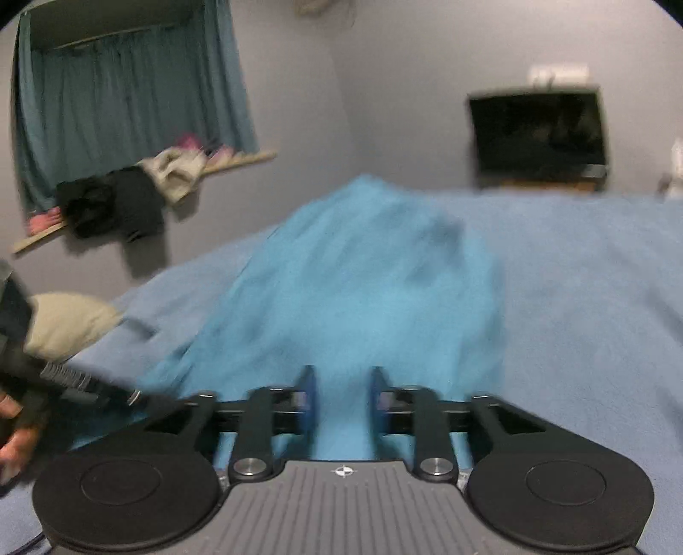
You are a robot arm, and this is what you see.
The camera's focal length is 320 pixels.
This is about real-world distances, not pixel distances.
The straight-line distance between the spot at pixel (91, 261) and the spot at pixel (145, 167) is 0.6 meters.
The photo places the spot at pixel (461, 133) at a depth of 1.9 meters.
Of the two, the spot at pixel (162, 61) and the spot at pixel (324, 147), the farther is the spot at pixel (324, 147).
